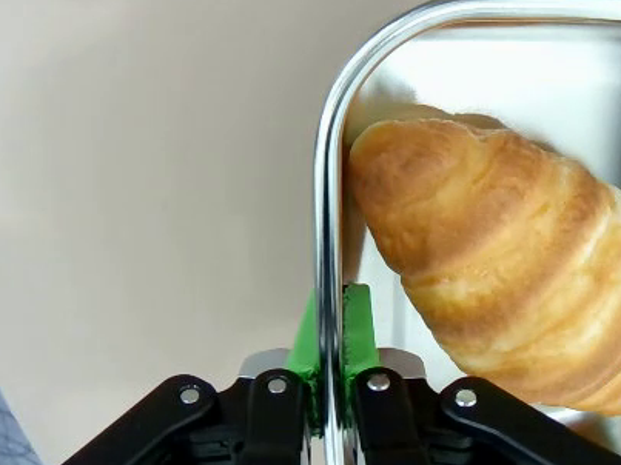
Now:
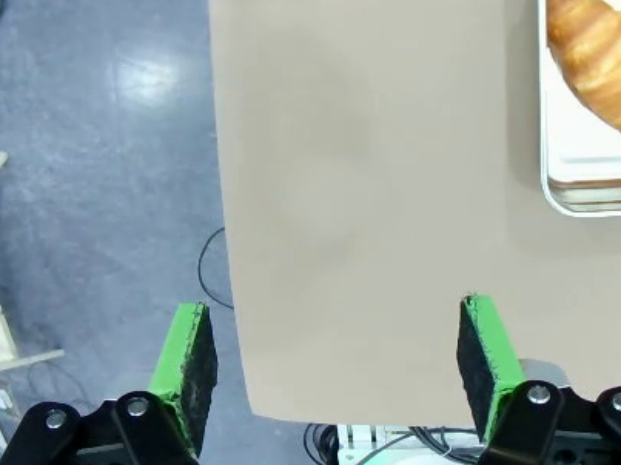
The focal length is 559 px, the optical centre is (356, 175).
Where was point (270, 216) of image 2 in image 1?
[7, 310]
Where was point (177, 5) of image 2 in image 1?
out of view
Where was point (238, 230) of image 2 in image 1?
out of view
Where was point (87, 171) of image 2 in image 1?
out of view
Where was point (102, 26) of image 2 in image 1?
out of view
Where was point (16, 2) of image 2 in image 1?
out of view
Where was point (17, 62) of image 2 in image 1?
out of view
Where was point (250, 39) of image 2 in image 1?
out of view
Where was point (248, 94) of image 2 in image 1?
out of view
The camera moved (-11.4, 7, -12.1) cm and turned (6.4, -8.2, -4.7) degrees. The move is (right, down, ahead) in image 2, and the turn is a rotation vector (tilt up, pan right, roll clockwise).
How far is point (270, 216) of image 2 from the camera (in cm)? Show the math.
Same point in image 1: (7, 310)
Lens distortion: too large to triangulate
Estimated depth ~ 43.4 cm
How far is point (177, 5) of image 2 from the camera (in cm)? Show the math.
Same point in image 1: out of view, so can't triangulate
Estimated depth ~ 129.7 cm
